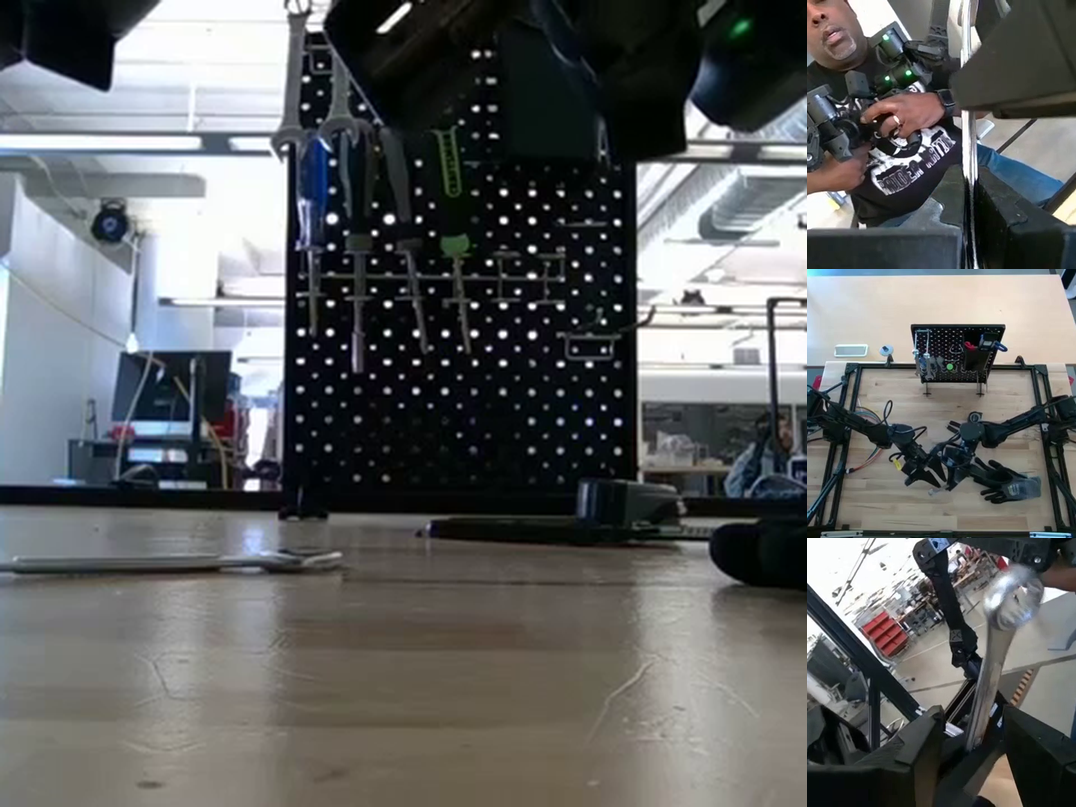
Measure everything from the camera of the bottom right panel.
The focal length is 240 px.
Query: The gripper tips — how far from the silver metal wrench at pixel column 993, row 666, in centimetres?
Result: 2.4 cm
